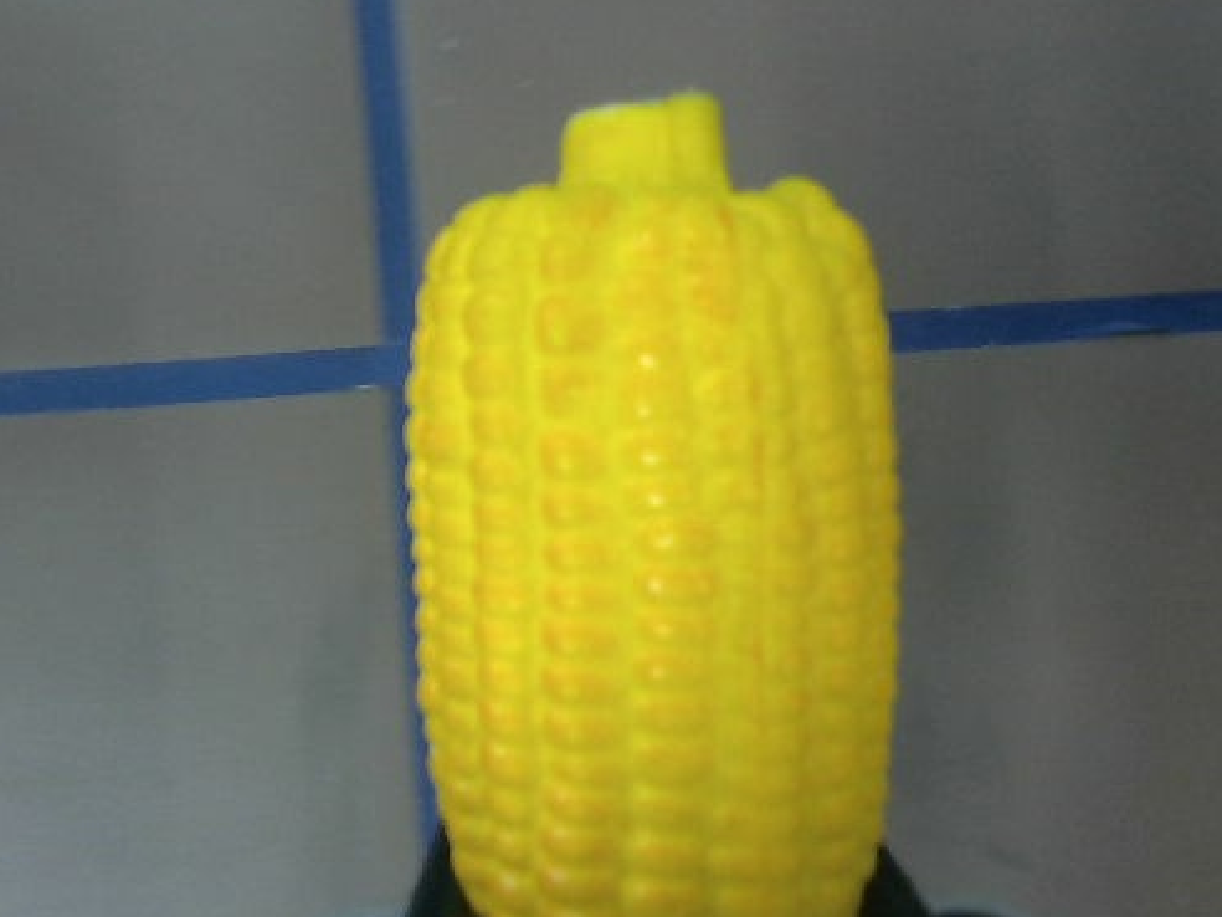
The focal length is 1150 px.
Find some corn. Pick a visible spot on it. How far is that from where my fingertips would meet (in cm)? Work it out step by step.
Where the fingertips would meet: pixel (644, 844), depth ~ 16.0 cm
Corn: pixel (649, 436), depth ~ 11.5 cm
Ahead = object depth - fingertip depth = 11.5 - 16.0 = -4.5 cm
Right of the fingertips ~ -0.3 cm
Down from the fingertips ~ -5.7 cm
Straight-line distance = sqrt(ahead**2 + right**2 + down**2) = sqrt((-4.5)**2 + (-0.3)**2 + (-5.7)**2) = 7.3 cm
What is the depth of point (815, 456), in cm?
11.8
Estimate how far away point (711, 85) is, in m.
0.27
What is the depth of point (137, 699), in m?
0.26
